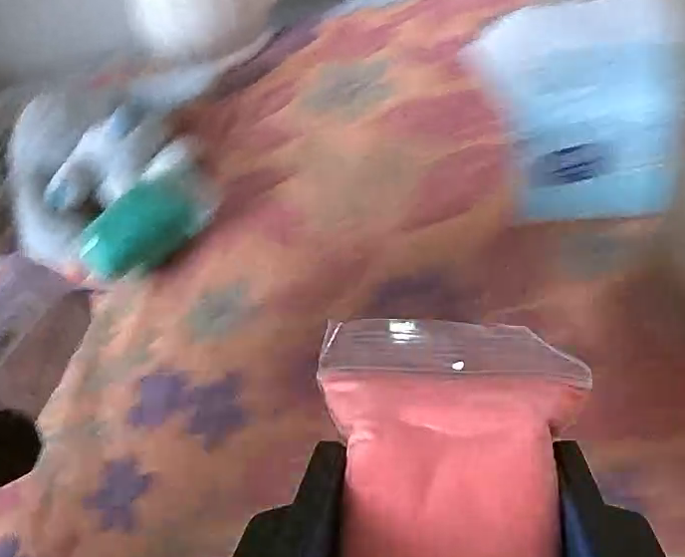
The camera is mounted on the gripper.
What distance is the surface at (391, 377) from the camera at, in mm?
Looks like 118 millimeters.

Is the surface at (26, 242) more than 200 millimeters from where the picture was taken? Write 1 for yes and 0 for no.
1

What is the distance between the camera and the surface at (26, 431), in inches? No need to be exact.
5 inches from the camera.

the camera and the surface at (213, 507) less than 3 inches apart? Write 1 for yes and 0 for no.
0

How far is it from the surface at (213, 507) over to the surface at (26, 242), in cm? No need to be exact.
My estimate is 19 centimeters.

